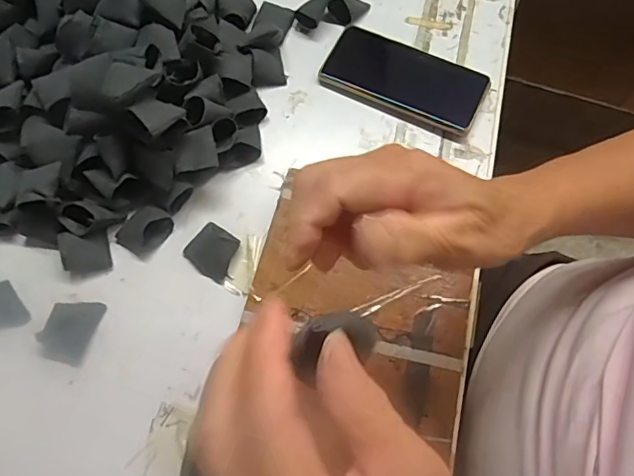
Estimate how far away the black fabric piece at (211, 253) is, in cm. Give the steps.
Opposite edges: (184, 247), (227, 276)
True size across the line of sight ≈ 4.4 cm
Size in pixels = sqrt((227 - 184)^2 + (276 - 247)^2) = 52 px
Focal length ≈ 500 px
Distance from the camera = focal length * true size / size in pixels = 500 * 4.4 / 52 = 42.3 cm
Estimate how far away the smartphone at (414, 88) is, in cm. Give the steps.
Opposite edges: (329, 51), (477, 108)
True size across the line of sight ≈ 16.0 cm
Size in pixels = sqrt((477 - 329)^2 + (108 - 51)^2) = 159 px
Distance from the camera = focal length * true size / size in pixels = 500 * 16.0 / 159 = 50.3 cm
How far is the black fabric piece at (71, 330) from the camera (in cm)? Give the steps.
Opposite edges: (82, 301), (54, 360)
True size across the line of sight ≈ 5.1 cm
Size in pixels = sqrt((82 - 54)^2 + (360 - 301)^2) = 65 px
Distance from the camera = focal length * true size / size in pixels = 500 * 5.1 / 65 = 39.2 cm
